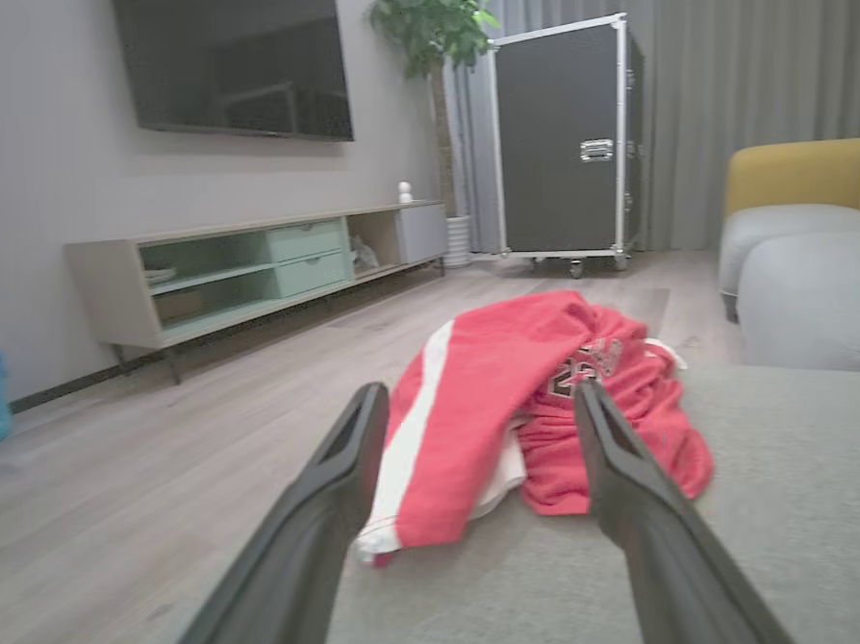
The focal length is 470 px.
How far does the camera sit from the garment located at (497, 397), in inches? 12 inches
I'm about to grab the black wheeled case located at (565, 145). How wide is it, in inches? 29 inches
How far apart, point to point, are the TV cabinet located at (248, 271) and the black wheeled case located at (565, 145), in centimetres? 175 centimetres
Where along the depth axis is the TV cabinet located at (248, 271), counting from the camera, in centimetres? 188 centimetres
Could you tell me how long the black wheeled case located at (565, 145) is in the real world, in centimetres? 119 centimetres
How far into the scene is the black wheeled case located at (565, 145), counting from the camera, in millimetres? 2551 millimetres
